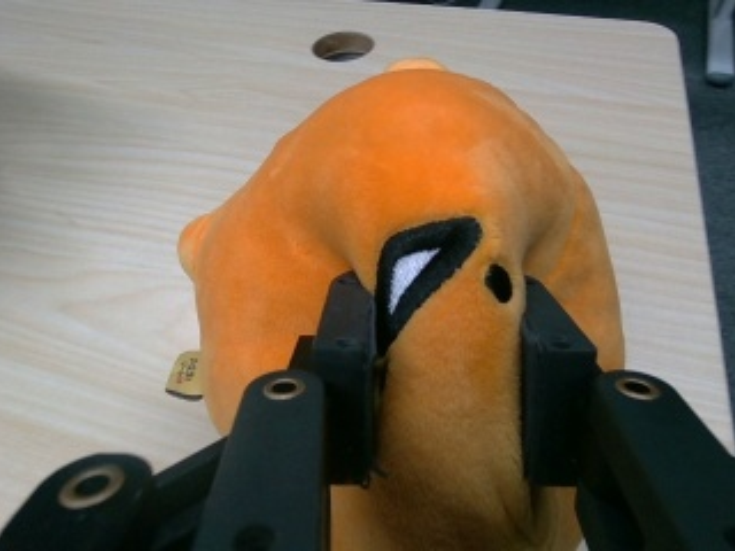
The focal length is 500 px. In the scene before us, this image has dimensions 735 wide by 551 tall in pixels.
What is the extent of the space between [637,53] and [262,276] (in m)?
0.374

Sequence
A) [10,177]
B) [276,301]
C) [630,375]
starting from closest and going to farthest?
[630,375] < [276,301] < [10,177]

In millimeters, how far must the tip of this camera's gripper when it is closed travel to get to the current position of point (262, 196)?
44

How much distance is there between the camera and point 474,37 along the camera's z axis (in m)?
0.392

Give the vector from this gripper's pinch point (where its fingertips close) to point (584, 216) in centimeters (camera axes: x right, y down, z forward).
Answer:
(3.8, -2.0, 0.4)

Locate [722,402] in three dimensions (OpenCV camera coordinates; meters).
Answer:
(0.141, 0.051, 0.190)

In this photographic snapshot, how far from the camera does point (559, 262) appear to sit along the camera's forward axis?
10.7 cm

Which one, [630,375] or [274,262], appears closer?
[630,375]

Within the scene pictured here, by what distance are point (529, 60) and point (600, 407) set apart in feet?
1.174

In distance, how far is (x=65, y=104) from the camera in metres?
0.373

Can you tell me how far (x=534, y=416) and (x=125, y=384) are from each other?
19.7 cm

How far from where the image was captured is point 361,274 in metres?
0.089

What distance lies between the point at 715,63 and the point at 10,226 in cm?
174.8

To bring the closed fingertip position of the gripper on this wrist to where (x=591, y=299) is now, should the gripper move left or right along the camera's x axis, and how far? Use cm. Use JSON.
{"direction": "right", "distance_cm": 3.7}

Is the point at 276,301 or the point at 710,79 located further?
the point at 710,79

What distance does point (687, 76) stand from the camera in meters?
1.425

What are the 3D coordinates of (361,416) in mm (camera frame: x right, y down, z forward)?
(-1, 21, 75)

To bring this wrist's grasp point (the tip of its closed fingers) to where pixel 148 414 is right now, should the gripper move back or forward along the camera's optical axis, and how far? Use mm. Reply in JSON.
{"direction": "forward", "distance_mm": 99}

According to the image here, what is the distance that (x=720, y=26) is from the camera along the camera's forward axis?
4.971 feet

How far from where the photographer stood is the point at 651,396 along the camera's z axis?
0.067 meters

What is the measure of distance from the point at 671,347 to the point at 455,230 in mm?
176

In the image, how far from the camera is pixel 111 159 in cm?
32.5

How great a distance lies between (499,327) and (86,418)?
0.199m

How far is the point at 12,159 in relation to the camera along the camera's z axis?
1.094 feet

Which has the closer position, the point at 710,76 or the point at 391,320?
the point at 391,320

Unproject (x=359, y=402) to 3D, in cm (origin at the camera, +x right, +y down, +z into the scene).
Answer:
(-0.1, 1.9, 7.4)

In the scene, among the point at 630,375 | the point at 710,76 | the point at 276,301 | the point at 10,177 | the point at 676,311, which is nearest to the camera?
the point at 630,375
